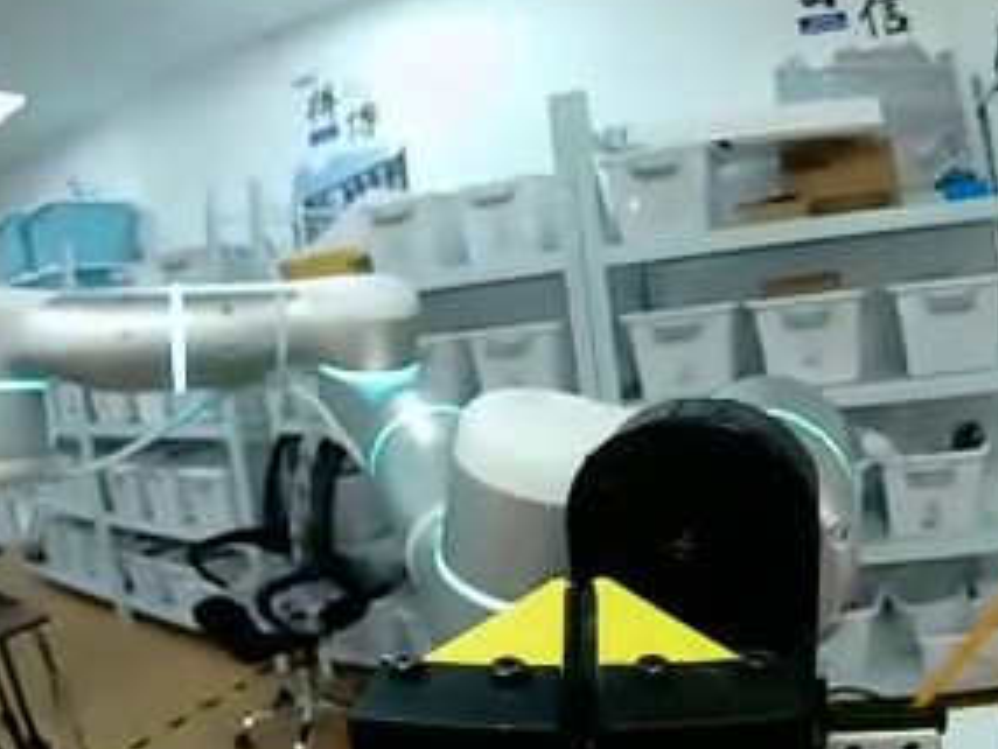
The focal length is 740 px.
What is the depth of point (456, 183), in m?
2.643
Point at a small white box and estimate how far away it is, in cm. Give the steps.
Position in the image: (684, 344)
Endpoints: (636, 357), (733, 346)
Span in the image = √((733 - 636)² + (357 - 346)²) = 98 px
Actual span ≈ 25.0 cm
Distance = focal length · actual span / span in the image = 740 · 25.0 / 98 = 188.8 cm
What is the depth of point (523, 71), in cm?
254.1
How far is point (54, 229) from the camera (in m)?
2.875
